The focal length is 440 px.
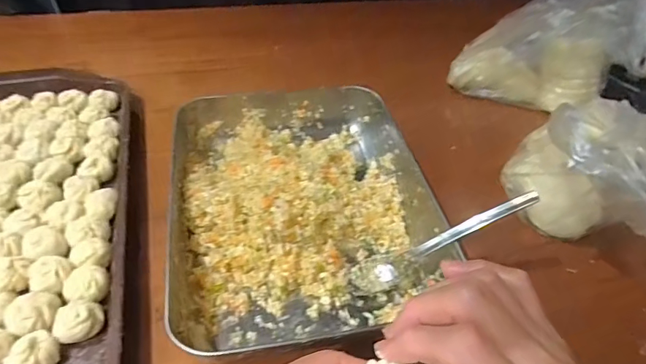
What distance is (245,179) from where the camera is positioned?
371 mm

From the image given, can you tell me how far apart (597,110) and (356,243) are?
9.53 inches

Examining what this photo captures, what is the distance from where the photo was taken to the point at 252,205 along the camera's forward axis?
0.330 meters

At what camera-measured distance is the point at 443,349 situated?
189 mm

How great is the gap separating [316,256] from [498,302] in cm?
14.7

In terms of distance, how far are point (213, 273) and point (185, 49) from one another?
20.56 inches

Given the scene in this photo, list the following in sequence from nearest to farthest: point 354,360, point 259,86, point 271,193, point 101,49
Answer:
1. point 354,360
2. point 271,193
3. point 101,49
4. point 259,86

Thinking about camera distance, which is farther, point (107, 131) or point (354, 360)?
point (107, 131)

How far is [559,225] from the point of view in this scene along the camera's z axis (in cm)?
36.4

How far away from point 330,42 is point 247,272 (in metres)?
0.521

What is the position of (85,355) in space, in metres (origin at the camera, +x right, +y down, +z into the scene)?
(-0.149, 0.109, 0.277)

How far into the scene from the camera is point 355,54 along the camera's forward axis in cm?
78.0

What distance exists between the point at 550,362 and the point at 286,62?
66.0 cm

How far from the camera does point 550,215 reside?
0.367 m

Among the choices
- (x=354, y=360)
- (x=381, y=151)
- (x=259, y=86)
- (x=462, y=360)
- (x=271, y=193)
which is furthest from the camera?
(x=259, y=86)

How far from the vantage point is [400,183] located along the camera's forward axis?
38.7 cm

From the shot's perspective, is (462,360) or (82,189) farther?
(82,189)

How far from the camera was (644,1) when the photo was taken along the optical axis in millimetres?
441

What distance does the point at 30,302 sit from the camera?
11.13 inches

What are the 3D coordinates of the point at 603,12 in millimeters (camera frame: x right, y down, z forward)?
(271, -163, 424)

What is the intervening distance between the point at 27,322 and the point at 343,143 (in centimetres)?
28.7

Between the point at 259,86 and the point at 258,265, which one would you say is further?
the point at 259,86

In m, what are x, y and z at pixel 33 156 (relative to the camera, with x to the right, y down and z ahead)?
(-0.256, -0.022, 0.390)
